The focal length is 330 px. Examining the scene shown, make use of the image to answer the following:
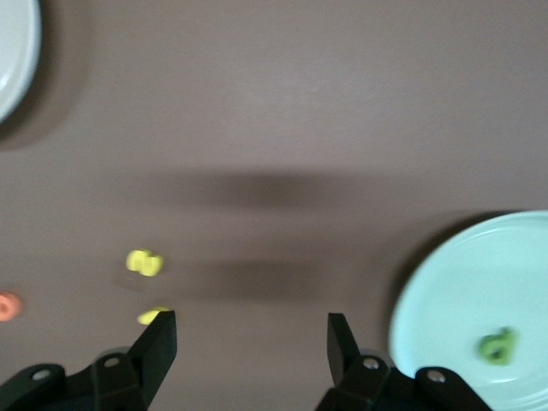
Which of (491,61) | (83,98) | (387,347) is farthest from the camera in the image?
(387,347)

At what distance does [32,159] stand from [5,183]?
34 mm

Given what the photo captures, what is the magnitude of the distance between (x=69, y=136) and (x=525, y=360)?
0.425m

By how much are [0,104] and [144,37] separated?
122 mm

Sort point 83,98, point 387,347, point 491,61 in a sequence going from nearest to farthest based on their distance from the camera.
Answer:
point 491,61
point 83,98
point 387,347

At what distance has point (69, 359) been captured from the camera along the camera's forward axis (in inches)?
12.14

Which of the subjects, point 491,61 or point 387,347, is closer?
point 491,61

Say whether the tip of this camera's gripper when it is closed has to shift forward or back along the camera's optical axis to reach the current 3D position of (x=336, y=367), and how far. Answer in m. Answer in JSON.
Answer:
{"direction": "back", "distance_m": 0.036}

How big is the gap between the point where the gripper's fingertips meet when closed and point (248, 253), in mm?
118

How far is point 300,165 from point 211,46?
0.112 meters

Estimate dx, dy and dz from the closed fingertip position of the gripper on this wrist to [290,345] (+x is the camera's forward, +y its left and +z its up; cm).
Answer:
(12.9, -2.4, -6.3)

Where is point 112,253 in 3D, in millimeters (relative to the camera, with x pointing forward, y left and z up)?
(285, 142, -40)

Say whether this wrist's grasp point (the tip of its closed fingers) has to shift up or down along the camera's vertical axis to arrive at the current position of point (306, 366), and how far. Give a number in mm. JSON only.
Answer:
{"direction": "down", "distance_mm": 84}

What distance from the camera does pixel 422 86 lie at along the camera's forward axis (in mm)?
247

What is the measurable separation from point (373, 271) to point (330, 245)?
1.69 inches

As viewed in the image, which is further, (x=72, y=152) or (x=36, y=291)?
(x=36, y=291)

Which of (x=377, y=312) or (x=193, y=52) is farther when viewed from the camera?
(x=377, y=312)

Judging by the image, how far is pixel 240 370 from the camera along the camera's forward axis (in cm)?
30.1

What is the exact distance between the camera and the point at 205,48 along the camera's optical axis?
0.820ft

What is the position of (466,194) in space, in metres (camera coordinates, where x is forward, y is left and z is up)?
(0.260, -0.150, 0.010)

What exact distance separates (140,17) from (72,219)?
6.83 inches

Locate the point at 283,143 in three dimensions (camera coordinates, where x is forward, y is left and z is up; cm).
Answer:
(26.1, -0.6, 5.0)

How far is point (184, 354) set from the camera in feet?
0.986

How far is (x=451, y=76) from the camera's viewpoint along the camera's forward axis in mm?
245

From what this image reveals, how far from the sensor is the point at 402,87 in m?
0.248

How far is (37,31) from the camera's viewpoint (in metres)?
0.244

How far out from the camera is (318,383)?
0.980 feet
